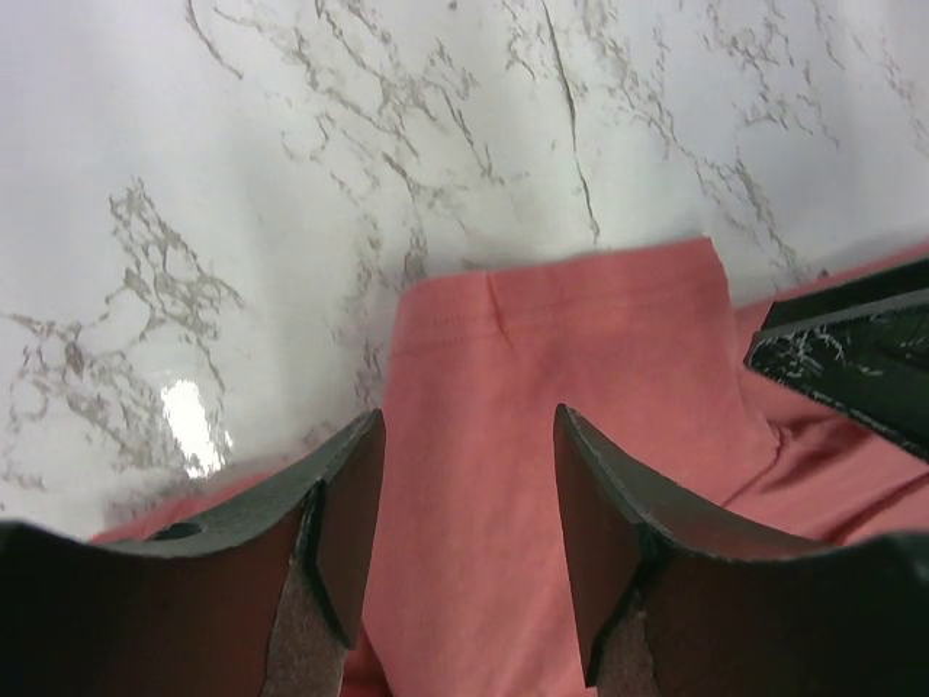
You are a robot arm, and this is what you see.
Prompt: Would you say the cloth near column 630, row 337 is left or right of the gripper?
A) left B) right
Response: B)

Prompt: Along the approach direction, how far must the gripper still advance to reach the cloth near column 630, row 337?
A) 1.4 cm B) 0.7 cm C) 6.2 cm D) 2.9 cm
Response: C)

